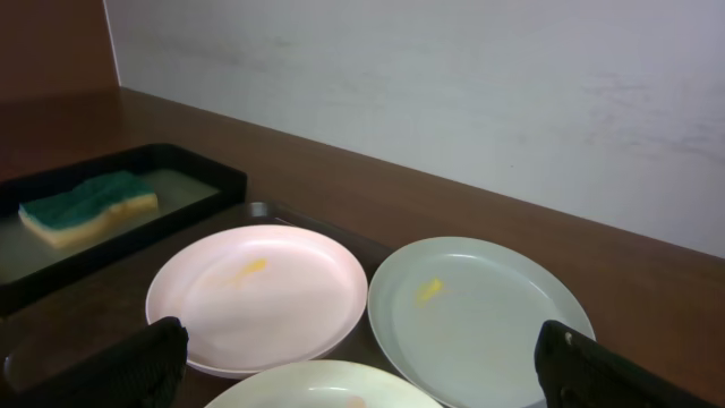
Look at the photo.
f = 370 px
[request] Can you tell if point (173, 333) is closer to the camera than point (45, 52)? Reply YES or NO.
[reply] YES
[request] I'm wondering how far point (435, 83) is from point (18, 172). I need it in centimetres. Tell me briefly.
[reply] roughly 62.0 centimeters
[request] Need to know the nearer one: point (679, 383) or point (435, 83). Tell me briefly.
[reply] Point (679, 383), by the look of it.
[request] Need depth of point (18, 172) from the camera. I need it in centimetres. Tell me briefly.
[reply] Maybe 50.1 centimeters.
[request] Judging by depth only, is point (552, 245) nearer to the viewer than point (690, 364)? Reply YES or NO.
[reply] NO
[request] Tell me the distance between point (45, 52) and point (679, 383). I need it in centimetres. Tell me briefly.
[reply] Just about 118.4 centimeters.
